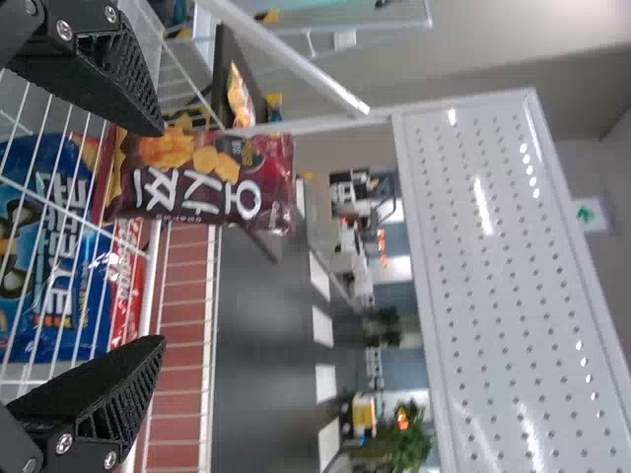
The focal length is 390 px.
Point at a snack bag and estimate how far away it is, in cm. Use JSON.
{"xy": [213, 177], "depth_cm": 48.3}
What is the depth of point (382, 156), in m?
2.507
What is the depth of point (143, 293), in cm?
51.1
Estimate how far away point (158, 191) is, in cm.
45.9
